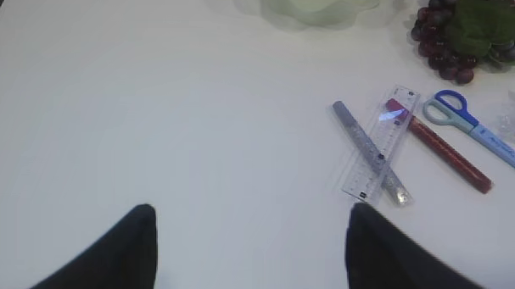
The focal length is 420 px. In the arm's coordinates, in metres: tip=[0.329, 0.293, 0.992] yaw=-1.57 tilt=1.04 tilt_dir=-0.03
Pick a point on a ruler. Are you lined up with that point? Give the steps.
Ruler: pixel (371, 174)
Going straight down, the gripper lands: below the image
Error right in the image ≈ 0.136 m
Error up in the image ≈ 0.168 m
Image right, in the arm's axes = (cos(yaw), sin(yaw)) = (cos(-1.57), sin(-1.57)) = (0.001, -1.000)
Image up, in the arm's axes = (-sin(yaw), cos(yaw)) = (1.000, 0.001)
Move = error right × image right + error up × image up = 0.136 × (0.001, -1.000) + 0.168 × (1.000, 0.001) = (0.168, -0.136) m
Goal = tip + move = (0.329, 0.293) + (0.168, -0.136) = (0.497, 0.157) m
Length of the move = √(0.168² + (-0.136)²) = 0.216 m
Lined up (within 0.02 m)? 0.216 ≥ 0.02, so no
